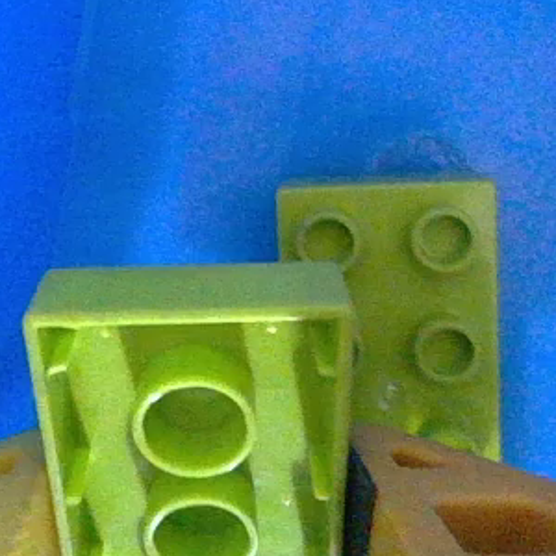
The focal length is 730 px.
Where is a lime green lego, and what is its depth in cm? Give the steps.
Pixel: (193, 384)
Endpoints: (45, 447), (347, 447)
Span in the image = 347 - 45 = 302 px
Physical span ≈ 3.2 cm
Distance from the camera = focal length * physical span / span in the image = 730 * 3.2 / 302 = 7.7 cm
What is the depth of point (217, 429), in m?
0.080
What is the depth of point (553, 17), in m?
0.114
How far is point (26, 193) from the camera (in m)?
0.121
